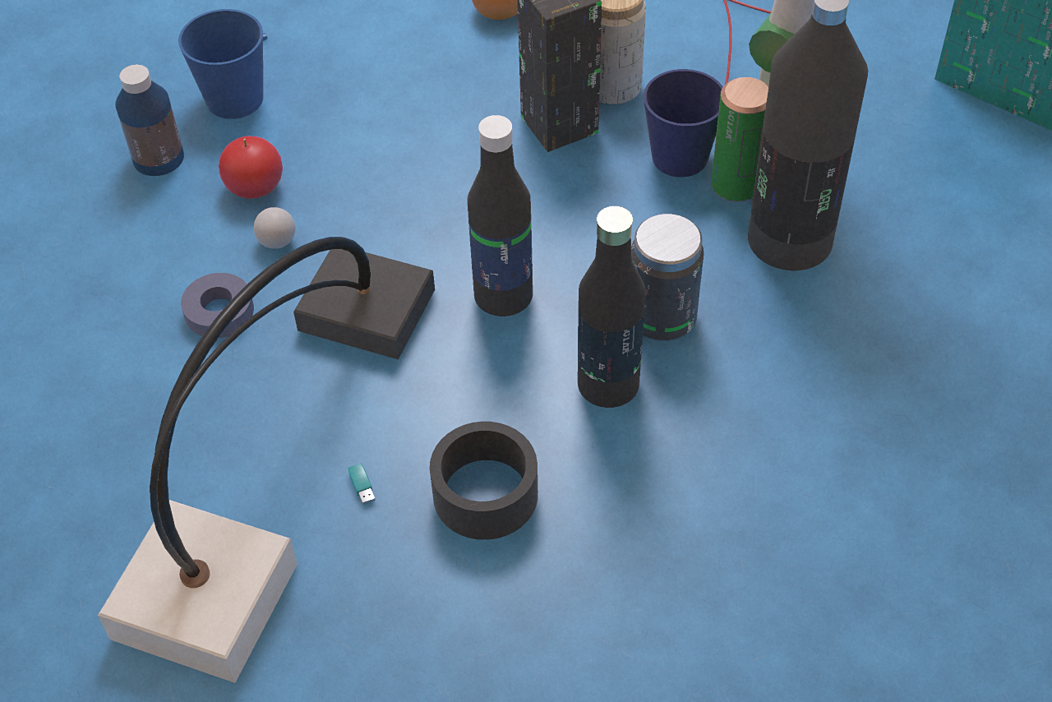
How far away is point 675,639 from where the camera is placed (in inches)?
51.37

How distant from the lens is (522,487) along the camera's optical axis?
52.99 inches

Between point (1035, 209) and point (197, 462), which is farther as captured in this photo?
point (1035, 209)

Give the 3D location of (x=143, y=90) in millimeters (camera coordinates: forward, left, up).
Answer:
(1584, 397, 271)

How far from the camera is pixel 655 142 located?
1615mm

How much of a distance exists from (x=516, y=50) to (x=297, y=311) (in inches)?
18.49

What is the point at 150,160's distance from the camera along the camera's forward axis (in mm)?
1642

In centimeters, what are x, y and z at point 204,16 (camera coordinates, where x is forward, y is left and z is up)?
(168.5, 35.5, 36.9)

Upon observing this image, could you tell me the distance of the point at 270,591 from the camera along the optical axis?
4.296 ft

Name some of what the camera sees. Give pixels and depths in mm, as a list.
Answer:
- plug (362, 483): 1398 mm

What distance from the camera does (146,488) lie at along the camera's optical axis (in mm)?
1411

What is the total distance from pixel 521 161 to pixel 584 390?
32.7 centimetres

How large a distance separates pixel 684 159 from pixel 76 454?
687 millimetres

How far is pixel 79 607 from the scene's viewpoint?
4.382 ft

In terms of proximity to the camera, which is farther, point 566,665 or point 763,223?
point 763,223

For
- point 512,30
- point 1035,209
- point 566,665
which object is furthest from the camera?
point 512,30

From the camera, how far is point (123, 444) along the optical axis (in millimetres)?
1442

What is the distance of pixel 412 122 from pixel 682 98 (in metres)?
0.303
